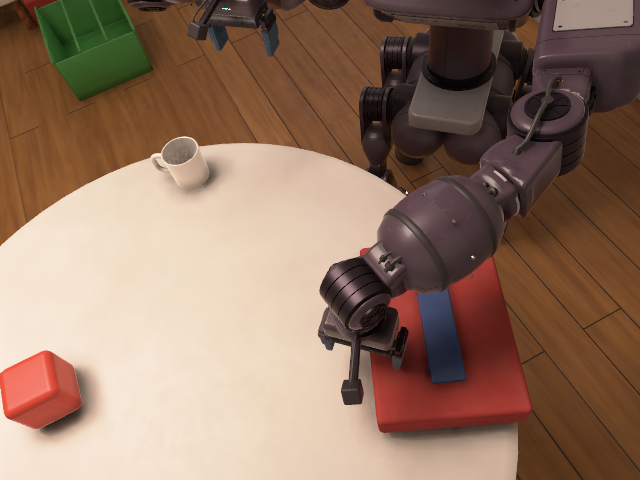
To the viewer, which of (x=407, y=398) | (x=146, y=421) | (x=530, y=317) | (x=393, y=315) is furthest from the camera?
(x=530, y=317)

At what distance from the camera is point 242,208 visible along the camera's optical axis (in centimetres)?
107.7

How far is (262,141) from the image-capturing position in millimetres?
2211

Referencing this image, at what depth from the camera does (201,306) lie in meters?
0.970

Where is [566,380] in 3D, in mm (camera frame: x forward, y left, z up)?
(1535, -712, -406)

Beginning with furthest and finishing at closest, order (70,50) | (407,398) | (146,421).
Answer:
1. (70,50)
2. (146,421)
3. (407,398)

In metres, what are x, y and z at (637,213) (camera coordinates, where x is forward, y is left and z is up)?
(1.788, -1.069, 0.089)

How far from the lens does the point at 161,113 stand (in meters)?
2.392

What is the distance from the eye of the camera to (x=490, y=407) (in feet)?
2.456

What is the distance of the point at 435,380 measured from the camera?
2.521ft

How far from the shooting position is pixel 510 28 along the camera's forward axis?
96.6 centimetres

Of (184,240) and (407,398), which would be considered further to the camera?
(184,240)

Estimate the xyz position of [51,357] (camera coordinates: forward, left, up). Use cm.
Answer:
(86.5, 43.7, -19.1)

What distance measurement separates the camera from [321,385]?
2.824 feet

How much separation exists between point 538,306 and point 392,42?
931 millimetres

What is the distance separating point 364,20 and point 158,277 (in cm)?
196.2

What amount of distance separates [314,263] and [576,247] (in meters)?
1.151

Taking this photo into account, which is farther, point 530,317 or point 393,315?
point 530,317

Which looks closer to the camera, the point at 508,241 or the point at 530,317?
the point at 530,317

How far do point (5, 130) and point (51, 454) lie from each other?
2.106 m

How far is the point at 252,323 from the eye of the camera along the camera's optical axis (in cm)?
93.7

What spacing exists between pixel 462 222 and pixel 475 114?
806mm

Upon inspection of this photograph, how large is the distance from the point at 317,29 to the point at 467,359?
214.1 cm
